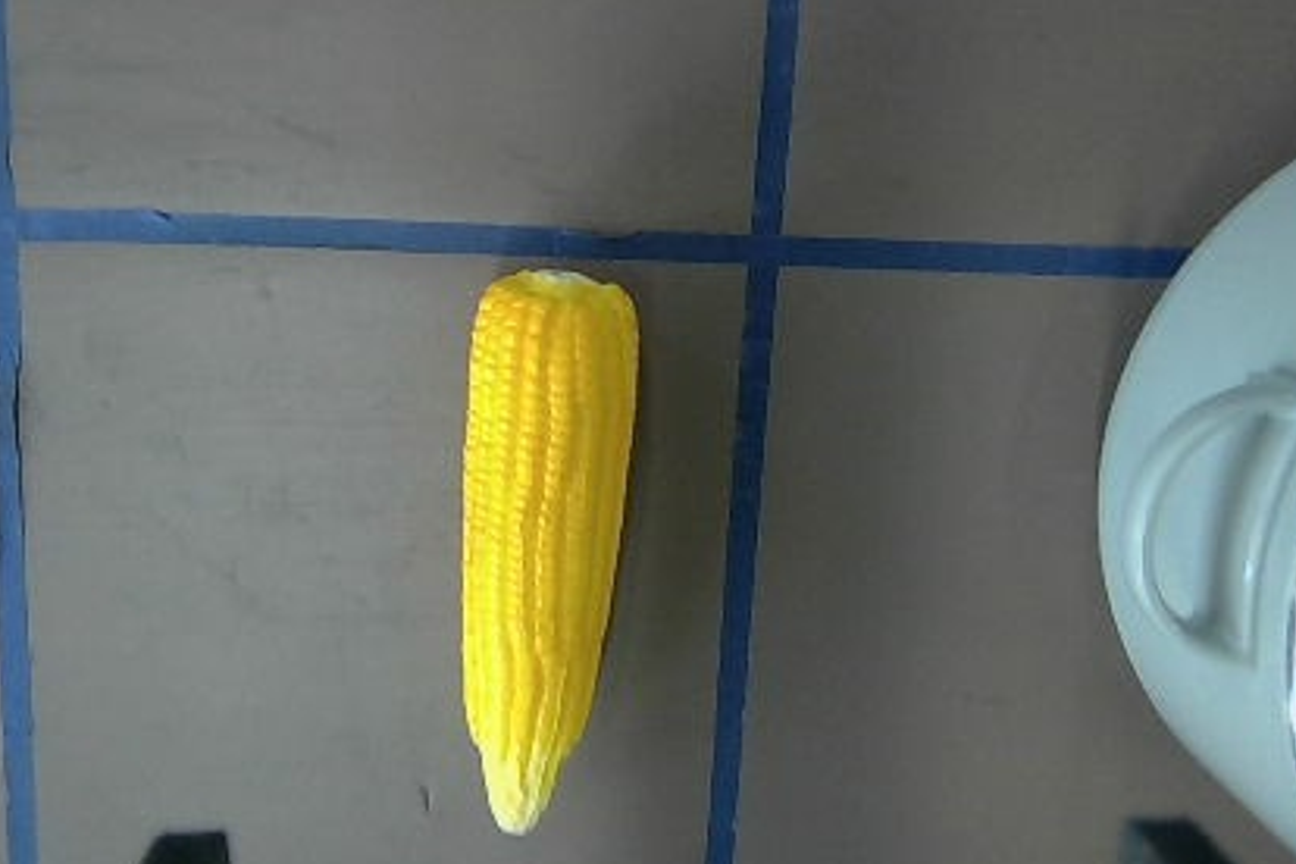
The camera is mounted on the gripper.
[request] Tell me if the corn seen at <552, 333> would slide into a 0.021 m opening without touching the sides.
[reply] Nope
